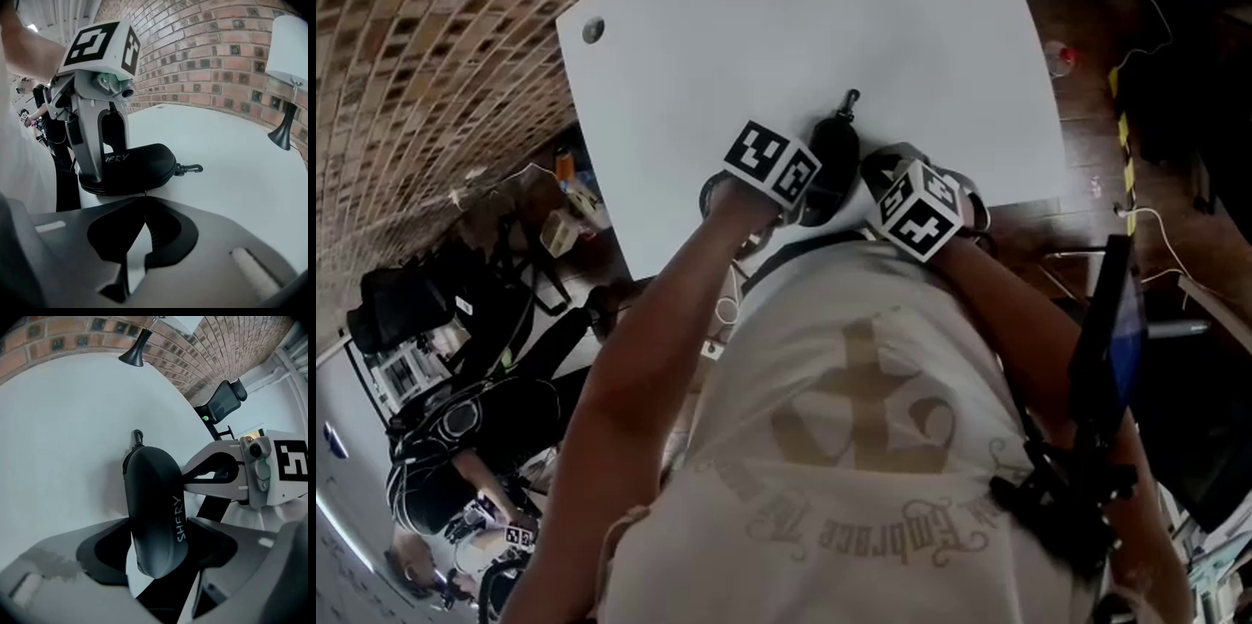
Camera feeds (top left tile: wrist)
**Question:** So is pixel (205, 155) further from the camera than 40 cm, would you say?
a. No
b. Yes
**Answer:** a. No

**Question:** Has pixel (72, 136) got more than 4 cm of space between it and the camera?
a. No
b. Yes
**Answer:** b. Yes

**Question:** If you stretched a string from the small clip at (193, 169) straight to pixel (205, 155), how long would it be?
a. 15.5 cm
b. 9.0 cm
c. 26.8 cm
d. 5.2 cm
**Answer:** d. 5.2 cm

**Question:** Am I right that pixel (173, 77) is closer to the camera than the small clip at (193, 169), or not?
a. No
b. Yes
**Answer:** a. No

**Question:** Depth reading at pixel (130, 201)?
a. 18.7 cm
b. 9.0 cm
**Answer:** b. 9.0 cm

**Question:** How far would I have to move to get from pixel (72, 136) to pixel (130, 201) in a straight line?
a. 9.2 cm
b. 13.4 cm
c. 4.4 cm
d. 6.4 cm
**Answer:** a. 9.2 cm

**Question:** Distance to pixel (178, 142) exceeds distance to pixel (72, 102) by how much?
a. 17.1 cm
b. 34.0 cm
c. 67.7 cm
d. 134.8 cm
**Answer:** a. 17.1 cm

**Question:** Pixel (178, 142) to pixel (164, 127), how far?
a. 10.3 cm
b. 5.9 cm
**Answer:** a. 10.3 cm

